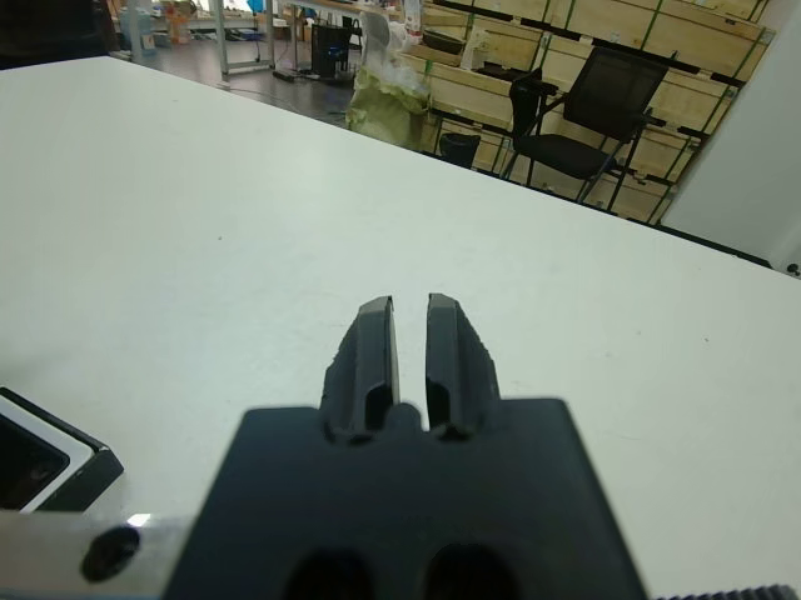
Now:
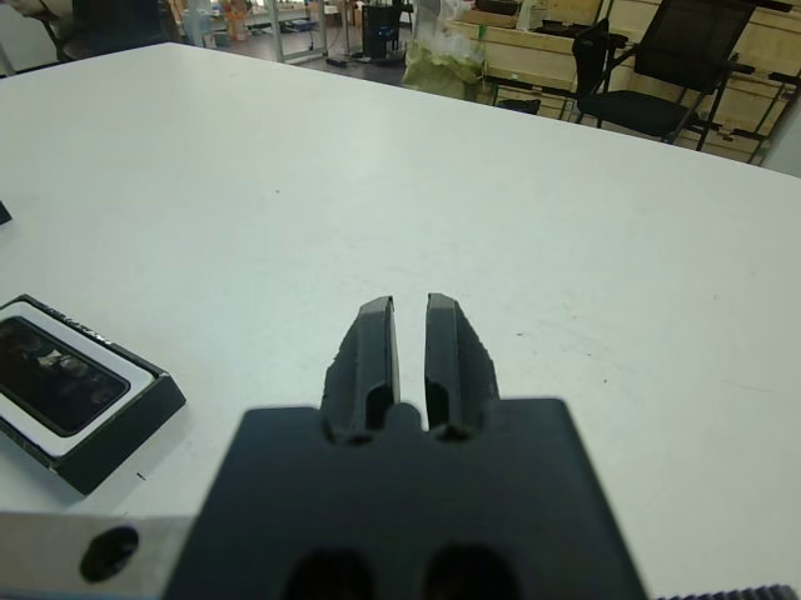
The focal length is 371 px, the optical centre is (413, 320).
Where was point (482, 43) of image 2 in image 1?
[428, 77]
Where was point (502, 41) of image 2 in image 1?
[446, 78]
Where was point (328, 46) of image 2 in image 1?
[276, 60]
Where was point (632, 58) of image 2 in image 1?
[562, 105]
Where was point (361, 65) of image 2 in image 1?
[309, 82]
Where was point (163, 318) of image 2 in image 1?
[98, 378]
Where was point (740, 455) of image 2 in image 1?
[619, 500]
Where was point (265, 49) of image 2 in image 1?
[209, 54]
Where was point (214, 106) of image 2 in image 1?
[154, 135]
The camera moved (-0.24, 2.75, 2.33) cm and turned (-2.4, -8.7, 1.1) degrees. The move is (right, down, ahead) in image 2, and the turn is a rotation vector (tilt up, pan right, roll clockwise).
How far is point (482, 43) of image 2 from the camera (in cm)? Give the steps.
In image 1: (428, 77)
Lens distortion: small
Without the rotation = (428, 77) rotated by (2.4, 8.7, -1.1) degrees = (481, 49)
Shift in y = 49 − 43 = 6 px, too small to triangulate
Estimated depth ≈ 241.9 cm
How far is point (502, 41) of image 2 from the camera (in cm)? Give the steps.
In image 1: (446, 78)
Lens distortion: small
Without the rotation = (446, 78) rotated by (2.4, 8.7, -1.1) degrees = (501, 48)
Shift in y = 48 − 41 = 7 px, too small to triangulate
Estimated depth ≈ 236.0 cm
